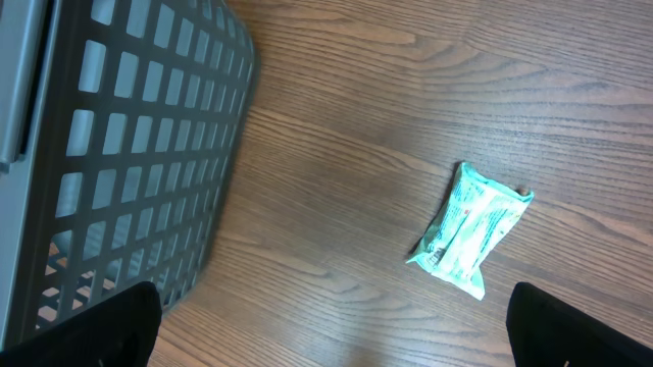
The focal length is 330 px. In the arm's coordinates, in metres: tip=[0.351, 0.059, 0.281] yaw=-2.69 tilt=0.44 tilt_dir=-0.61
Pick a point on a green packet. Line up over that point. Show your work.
Green packet: pixel (484, 208)
Going straight down, the gripper lands at: (384, 194)
Error right in the image ≈ 0.103 m
Error up in the image ≈ -0.010 m
Image right, in the arm's axes = (cos(yaw), sin(yaw)) = (cos(-2.69), sin(-2.69)) = (-0.900, -0.436)
Image up, in the arm's axes = (-sin(yaw), cos(yaw)) = (0.436, -0.900)
Move = error right × image right + error up × image up = 0.103 × (-0.900, -0.436) + (-0.010) × (0.436, -0.900) = (-0.097, -0.036) m
Goal = tip + move = (0.351, 0.059) + (-0.097, -0.036) = (0.254, 0.023) m
Distance to move = √((-0.097)² + (-0.036)²) = 0.103 m
Lined up before moving (within 0.02 m)? 0.103 ≥ 0.02, so no
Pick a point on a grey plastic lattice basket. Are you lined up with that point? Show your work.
Grey plastic lattice basket: pixel (114, 178)
Going straight down, the gripper lands at: (384, 194)
Error right in the image ≈ -0.160 m
Error up in the image ≈ 0.027 m
Image right, in the arm's axes = (cos(yaw), sin(yaw)) = (cos(-2.69), sin(-2.69)) = (-0.900, -0.436)
Image up, in the arm's axes = (-sin(yaw), cos(yaw)) = (0.436, -0.900)
Move = error right × image right + error up × image up = -0.160 × (-0.900, -0.436) + 0.027 × (0.436, -0.900) = (0.156, 0.045) m
Goal = tip + move = (0.351, 0.059) + (0.156, 0.045) = (0.507, 0.104) m
Distance to move = √(0.156² + 0.045²) = 0.162 m
Lined up (within 0.02 m)? 0.162 ≥ 0.02, so no
